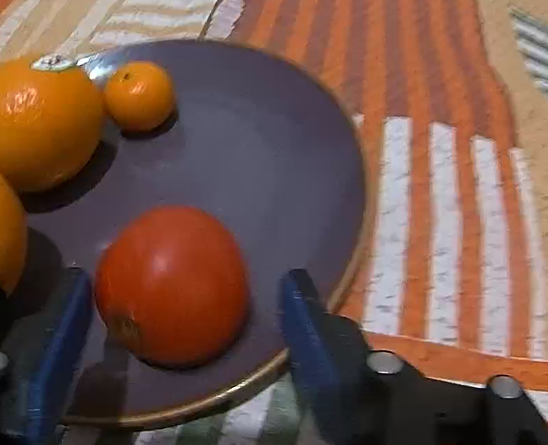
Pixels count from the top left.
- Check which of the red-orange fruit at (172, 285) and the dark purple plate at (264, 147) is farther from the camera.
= dark purple plate
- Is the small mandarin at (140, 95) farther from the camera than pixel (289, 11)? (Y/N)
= N.
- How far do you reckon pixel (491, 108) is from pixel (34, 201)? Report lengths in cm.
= 23.9
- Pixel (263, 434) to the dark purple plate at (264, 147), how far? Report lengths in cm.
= 11.5
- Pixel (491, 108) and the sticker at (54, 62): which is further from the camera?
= pixel (491, 108)
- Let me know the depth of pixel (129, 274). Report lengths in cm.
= 11.0
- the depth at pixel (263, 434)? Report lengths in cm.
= 12.4
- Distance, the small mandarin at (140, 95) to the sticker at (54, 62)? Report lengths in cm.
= 4.3
